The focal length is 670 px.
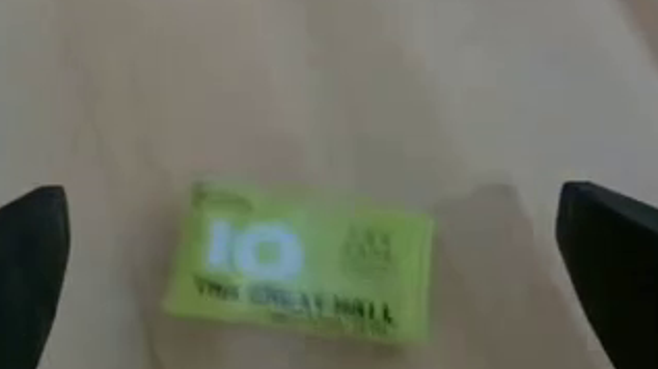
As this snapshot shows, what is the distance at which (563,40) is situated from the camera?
0.166 meters

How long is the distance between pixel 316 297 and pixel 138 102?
0.069 m

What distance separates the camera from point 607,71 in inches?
6.43

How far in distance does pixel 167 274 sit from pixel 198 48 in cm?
5.7

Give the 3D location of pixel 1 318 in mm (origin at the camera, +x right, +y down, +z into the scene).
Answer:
(-40, 16, 82)

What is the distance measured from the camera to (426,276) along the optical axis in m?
0.142

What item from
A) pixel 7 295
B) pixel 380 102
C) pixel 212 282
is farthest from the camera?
pixel 380 102

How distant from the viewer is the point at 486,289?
15.3 cm

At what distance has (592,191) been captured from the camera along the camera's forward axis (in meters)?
0.106

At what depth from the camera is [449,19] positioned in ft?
0.552

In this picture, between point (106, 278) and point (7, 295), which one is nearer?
point (7, 295)

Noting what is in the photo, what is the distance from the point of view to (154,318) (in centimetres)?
15.5

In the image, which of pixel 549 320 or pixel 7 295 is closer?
pixel 7 295

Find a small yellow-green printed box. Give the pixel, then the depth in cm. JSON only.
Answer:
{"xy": [304, 264], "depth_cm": 14.1}

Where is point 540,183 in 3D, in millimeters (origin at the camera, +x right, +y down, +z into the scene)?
(47, -1, 158)

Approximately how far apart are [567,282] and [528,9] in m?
0.066

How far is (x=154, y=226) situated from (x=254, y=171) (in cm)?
2.7

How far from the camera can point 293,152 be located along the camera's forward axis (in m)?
0.162
